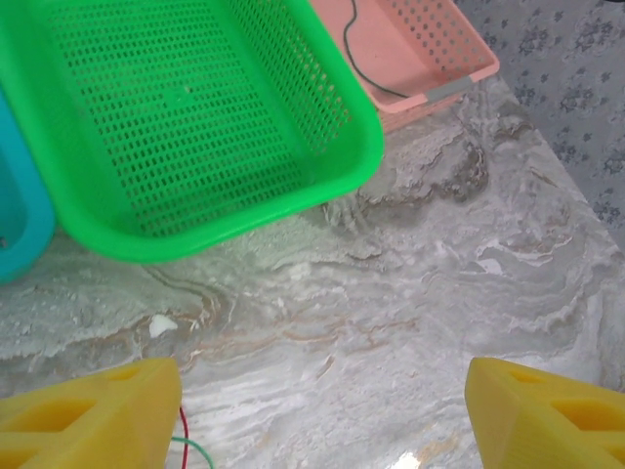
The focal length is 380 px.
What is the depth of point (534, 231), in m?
0.49
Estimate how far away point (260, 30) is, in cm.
42.0
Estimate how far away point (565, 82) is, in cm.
58.6
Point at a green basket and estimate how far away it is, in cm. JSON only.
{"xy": [363, 161], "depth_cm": 32.6}
